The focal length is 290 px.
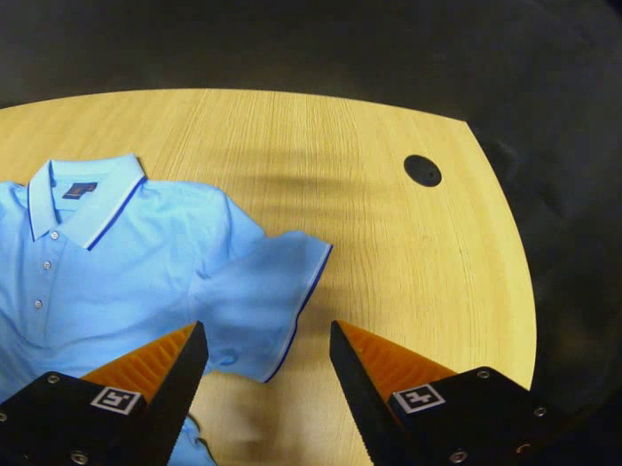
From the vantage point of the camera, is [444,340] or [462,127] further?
[462,127]

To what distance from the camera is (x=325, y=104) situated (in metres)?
0.347

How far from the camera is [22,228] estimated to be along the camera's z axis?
18.3 centimetres

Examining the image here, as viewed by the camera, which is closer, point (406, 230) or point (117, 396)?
point (117, 396)

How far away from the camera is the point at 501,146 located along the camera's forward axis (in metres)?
0.389

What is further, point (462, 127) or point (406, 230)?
point (462, 127)

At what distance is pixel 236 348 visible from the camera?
0.637 ft

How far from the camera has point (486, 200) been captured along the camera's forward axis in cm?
31.8

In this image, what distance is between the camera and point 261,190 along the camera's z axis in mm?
266

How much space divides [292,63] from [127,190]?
0.254m

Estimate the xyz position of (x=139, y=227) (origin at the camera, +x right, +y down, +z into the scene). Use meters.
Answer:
(-0.154, -0.003, 0.225)

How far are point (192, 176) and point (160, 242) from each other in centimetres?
8.6

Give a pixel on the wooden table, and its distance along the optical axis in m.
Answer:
(404, 260), 0.259 m

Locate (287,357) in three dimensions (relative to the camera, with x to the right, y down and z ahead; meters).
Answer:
(-0.014, 0.110, 0.202)

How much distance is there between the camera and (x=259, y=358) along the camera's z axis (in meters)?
0.194

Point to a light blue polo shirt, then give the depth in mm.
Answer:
[94, 269], 197 mm

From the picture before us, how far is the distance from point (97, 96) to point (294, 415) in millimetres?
521

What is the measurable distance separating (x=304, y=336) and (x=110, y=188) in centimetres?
23.8

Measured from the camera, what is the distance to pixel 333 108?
346 mm
